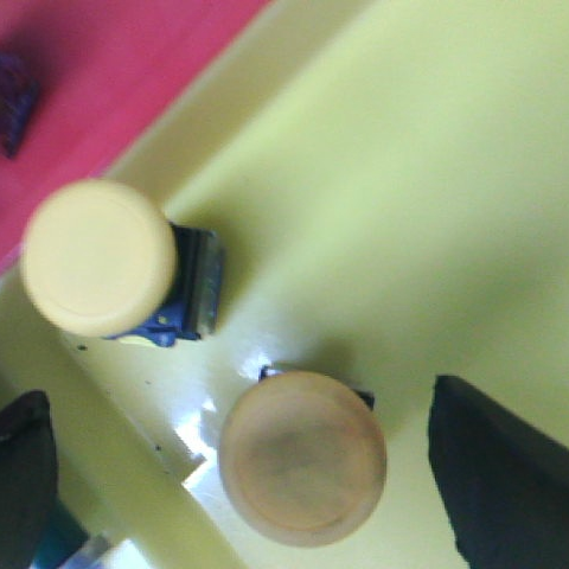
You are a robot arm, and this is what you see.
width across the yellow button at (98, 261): 3.8cm.
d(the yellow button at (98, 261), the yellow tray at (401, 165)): 12.0cm.
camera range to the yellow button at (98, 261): 13.9cm.
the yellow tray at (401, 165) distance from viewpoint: 20.8cm.
